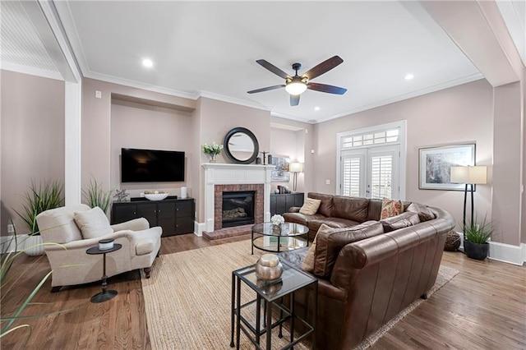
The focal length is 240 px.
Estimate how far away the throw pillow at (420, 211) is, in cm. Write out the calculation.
Edge pixels: (409, 203), (433, 219)
Physical span: about 36.4 cm
Apparent span = sqrt((433 - 409)^2 + (219 - 203)^2) = 29 px
Distance from the camera = focal length * physical span / apparent span = 240 * 36.4 / 29 = 301.2 cm
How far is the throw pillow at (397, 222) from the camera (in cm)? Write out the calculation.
Edge pixels: (382, 226), (418, 215)
Physical span: about 37.1 cm
Apparent span = sqrt((418 - 382)^2 + (226 - 215)^2) = 38 px
Distance from the camera = focal length * physical span / apparent span = 240 * 37.1 / 38 = 234.3 cm
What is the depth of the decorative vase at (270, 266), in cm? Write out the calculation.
Edge pixels: (255, 266), (282, 266)
Physical span: about 19.7 cm
Apparent span = 282 - 255 = 27 px
Distance from the camera = focal length * physical span / apparent span = 240 * 19.7 / 27 = 175.1 cm
